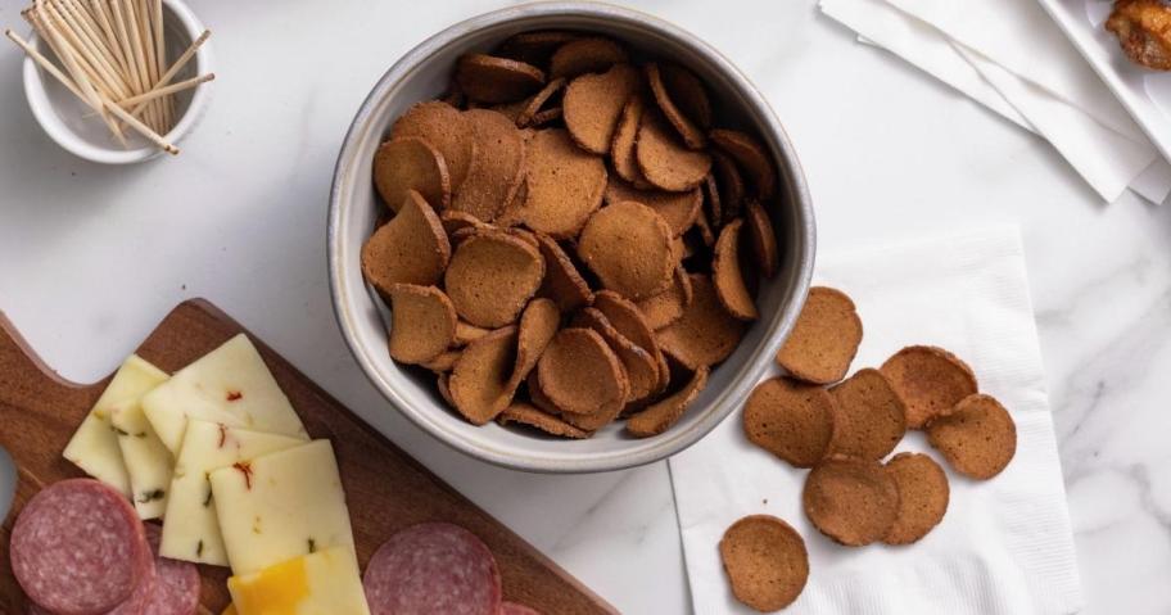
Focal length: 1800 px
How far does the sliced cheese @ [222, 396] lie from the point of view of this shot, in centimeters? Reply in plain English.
The z-distance from the camera to the sliced cheese @ [222, 396] is 63.8 centimeters.

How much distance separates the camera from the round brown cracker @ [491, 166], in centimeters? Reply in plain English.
The distance between the lens and the round brown cracker @ [491, 166] is 57.3 centimeters.

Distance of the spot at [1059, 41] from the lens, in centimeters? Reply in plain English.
The distance from the camera to the spot at [1059, 41] is 65.4 centimeters.

